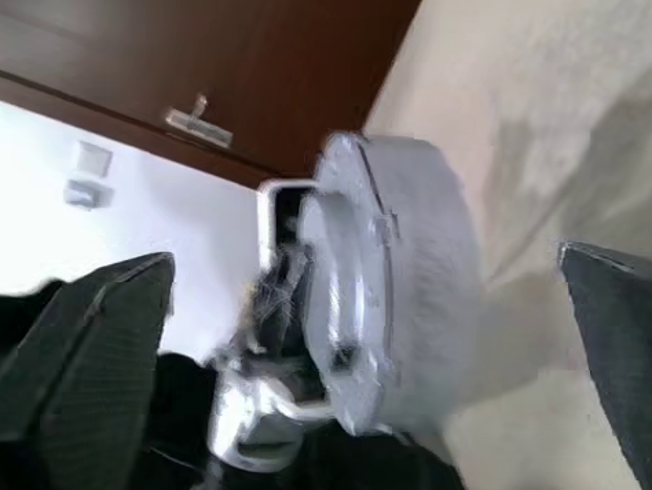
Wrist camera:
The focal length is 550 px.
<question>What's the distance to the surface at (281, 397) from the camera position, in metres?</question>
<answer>Roughly 0.229 m from the viewpoint.</answer>
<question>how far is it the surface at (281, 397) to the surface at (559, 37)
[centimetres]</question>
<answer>Roughly 28.7 cm in a straight line.</answer>
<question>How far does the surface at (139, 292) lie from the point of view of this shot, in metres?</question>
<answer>0.088 m.</answer>
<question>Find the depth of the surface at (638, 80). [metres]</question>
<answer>The depth is 0.266 m.</answer>
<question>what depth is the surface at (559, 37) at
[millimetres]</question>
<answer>It's about 346 mm away.</answer>
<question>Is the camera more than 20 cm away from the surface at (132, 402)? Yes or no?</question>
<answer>no</answer>
